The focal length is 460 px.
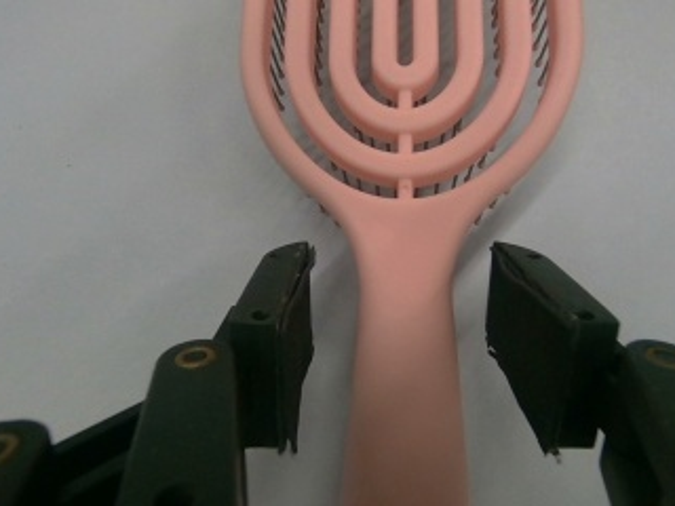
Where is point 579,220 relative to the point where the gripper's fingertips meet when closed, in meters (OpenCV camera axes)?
(0.053, -0.016, 0.009)

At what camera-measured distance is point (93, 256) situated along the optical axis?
125mm

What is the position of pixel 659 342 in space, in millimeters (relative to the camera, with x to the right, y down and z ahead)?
(49, 14, 67)

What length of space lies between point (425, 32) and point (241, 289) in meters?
0.077

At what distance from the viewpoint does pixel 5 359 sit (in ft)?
0.390

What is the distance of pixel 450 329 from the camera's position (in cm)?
9.1

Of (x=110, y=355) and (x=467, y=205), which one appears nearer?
(x=467, y=205)

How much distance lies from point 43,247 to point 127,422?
0.272ft

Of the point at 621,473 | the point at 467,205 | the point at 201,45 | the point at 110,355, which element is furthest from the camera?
the point at 201,45

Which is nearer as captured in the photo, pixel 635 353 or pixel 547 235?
pixel 635 353

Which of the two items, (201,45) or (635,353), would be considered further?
(201,45)

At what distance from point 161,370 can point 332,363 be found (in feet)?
0.188

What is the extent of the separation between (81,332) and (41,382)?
0.015m

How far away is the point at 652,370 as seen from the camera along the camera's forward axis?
0.061 metres

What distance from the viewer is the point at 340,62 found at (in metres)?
0.101

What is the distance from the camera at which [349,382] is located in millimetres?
114

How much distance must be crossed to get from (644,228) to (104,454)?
134 mm

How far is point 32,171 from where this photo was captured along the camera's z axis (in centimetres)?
13.2

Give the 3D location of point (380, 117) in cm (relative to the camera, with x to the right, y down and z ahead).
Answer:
(0.9, -2.9, 9.9)

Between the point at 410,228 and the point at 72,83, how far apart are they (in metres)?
0.113

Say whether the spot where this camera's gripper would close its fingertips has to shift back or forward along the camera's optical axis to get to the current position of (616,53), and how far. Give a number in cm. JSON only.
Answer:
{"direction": "forward", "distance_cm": 2.2}

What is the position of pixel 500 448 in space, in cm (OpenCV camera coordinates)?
(4.0, 4.7, 10.9)

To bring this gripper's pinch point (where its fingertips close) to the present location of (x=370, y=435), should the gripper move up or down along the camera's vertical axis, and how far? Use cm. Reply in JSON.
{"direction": "down", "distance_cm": 2.7}

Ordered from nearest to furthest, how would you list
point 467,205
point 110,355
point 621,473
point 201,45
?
point 621,473 → point 467,205 → point 110,355 → point 201,45

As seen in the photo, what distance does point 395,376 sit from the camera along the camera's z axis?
0.088 metres

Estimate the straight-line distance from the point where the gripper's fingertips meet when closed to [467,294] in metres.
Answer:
0.022

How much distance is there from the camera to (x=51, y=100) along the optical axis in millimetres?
138
